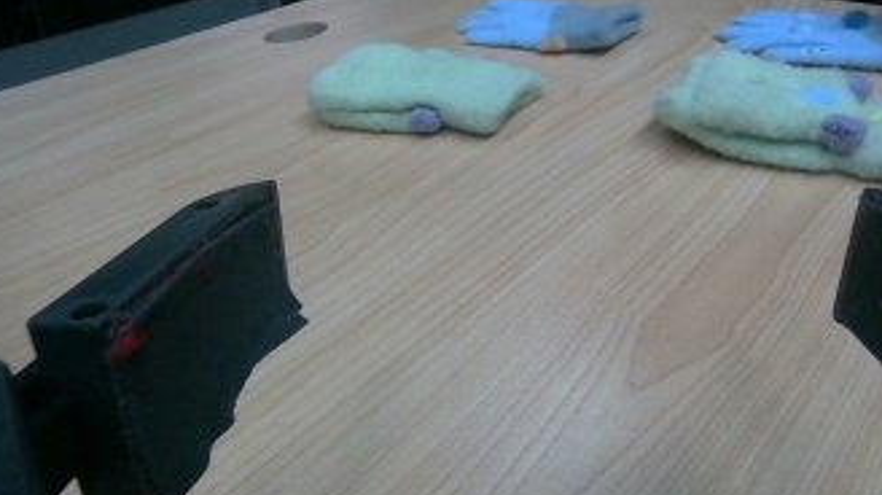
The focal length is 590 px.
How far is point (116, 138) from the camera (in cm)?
32.1
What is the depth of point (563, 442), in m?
0.145
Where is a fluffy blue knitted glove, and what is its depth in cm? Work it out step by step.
Pixel: (549, 25)
Edges: (458, 25), (638, 25)
Size in the image = 638 - 458 = 180 px
Real size ≈ 12.8 cm
Distance = focal length * real size / size in the image = 590 * 12.8 / 180 = 42.0 cm
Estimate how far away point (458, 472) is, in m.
0.141
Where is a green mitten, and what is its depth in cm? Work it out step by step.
Pixel: (396, 87)
Edges: (313, 83), (538, 96)
Size in the image = sqrt((538 - 313)^2 + (96 - 83)^2) = 225 px
Real size ≈ 11.8 cm
Distance = focal length * real size / size in the image = 590 * 11.8 / 225 = 30.9 cm
